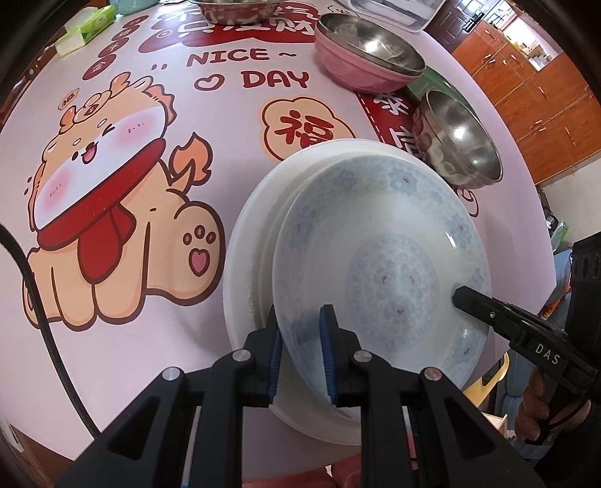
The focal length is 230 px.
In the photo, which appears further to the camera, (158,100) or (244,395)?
(158,100)

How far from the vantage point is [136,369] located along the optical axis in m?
0.109

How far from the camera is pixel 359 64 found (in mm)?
146

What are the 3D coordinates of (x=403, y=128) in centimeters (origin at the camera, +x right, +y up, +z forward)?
(11.3, 13.7, 20.6)

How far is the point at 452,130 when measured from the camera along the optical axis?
0.177 m

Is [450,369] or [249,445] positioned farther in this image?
[450,369]

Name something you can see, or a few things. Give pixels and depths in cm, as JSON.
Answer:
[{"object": "blue-patterned plate", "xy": [383, 263], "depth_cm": 15.1}, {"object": "pink tabletop", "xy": [143, 357], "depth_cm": 11.3}, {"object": "plain white plate", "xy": [252, 240], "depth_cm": 12.4}]

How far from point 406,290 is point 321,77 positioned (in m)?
0.229

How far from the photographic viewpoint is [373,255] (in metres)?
0.150

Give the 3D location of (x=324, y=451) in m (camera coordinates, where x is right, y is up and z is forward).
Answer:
(0.019, -0.146, 0.124)

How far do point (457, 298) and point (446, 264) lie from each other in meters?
0.030

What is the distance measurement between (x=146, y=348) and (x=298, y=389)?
98 millimetres

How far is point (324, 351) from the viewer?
0.092 m

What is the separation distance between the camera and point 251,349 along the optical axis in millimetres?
86

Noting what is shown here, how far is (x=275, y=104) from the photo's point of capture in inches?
6.82

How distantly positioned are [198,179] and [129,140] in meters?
0.084

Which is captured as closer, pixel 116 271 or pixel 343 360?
pixel 343 360

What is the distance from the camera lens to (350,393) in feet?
0.213
